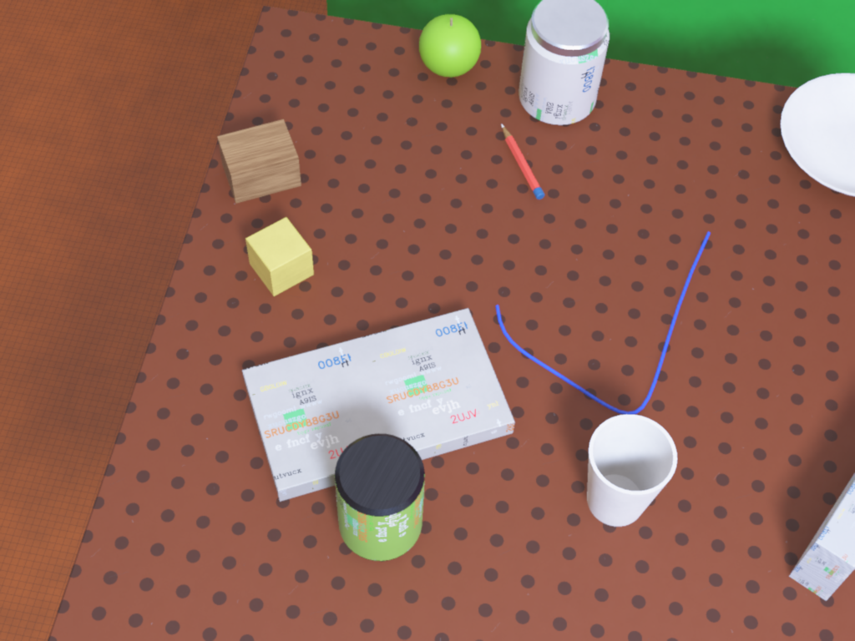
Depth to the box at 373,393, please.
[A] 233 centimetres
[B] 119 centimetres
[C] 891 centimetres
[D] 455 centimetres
B
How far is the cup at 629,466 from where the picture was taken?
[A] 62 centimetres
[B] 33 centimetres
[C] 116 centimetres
C
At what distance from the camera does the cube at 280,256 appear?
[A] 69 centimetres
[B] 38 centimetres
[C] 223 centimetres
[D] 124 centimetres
D
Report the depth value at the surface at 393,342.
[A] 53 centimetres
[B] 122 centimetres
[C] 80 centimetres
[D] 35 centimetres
B
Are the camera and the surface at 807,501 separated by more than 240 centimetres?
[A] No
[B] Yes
A
